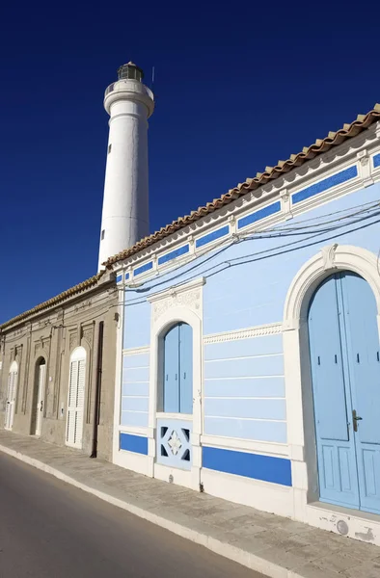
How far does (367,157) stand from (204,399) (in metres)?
4.31

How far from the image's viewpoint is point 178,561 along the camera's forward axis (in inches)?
165

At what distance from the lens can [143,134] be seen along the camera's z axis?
16312mm

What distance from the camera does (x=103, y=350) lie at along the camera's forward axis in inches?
414

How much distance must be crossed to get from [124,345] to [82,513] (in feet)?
13.5

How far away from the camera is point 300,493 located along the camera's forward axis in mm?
5160

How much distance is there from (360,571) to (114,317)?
7369 millimetres

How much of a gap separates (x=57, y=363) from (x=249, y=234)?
901cm

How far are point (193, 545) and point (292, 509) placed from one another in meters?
1.36

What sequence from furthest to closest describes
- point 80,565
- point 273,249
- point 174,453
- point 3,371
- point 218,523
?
point 3,371, point 174,453, point 273,249, point 218,523, point 80,565

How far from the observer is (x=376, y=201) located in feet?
16.1

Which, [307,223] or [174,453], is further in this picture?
[174,453]

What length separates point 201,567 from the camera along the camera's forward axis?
13.3 feet

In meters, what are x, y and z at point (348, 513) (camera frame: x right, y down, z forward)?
(1.72, 2.44, 4.62)

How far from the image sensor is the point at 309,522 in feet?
16.3

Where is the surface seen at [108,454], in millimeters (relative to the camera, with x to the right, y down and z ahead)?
(-1818, 3689, 9531)

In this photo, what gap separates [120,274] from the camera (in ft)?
33.0

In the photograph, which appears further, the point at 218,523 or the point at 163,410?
the point at 163,410

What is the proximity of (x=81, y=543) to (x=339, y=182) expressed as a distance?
512 centimetres

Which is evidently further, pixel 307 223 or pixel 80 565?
pixel 307 223

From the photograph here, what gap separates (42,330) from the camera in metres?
15.2

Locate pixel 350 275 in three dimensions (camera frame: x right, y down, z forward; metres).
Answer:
(1.96, -0.16, 5.20)

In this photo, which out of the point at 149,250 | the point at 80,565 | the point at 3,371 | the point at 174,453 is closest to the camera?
the point at 80,565
